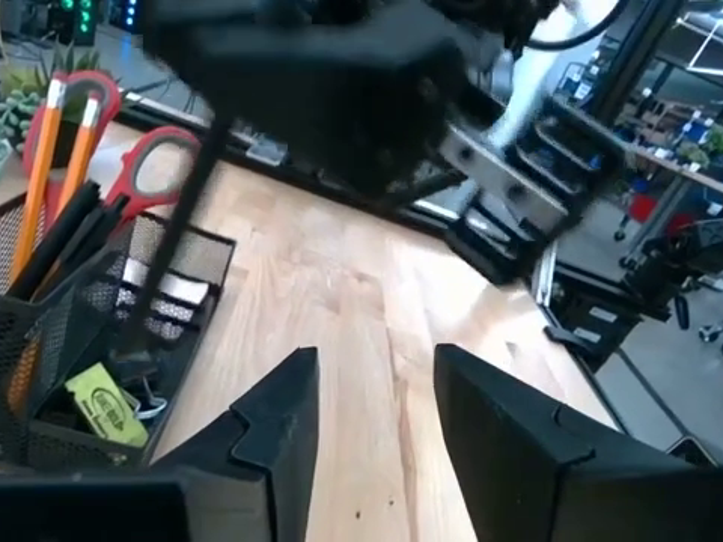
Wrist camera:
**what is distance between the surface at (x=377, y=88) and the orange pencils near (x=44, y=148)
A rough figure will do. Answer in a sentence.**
The vector from the surface at (x=377, y=88) to the orange pencils near (x=44, y=148) has a length of 177 millimeters.

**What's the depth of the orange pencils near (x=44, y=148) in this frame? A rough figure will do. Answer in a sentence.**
From the viewpoint of this photo, the orange pencils near (x=44, y=148) are 222 millimeters away.

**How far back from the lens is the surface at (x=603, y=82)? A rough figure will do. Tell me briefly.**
The depth of the surface at (x=603, y=82) is 668 millimeters.

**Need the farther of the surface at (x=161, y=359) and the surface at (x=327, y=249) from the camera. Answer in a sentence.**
Of the two, the surface at (x=161, y=359) and the surface at (x=327, y=249), the farther is the surface at (x=327, y=249).

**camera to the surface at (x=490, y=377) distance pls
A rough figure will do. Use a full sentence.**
The distance between the camera and the surface at (x=490, y=377) comes out to 88 millimeters.

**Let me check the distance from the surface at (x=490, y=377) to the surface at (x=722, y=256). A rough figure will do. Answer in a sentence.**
The segment joining the surface at (x=490, y=377) and the surface at (x=722, y=256) has a length of 828 millimeters.

